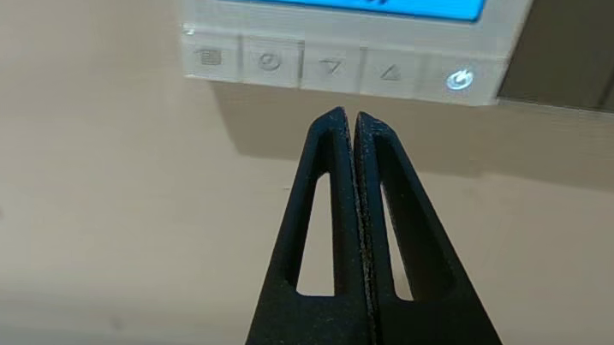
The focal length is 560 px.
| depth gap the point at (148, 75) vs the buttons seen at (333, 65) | 2.7 cm. |
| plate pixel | No plate in this image. |
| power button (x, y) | (459, 79) |
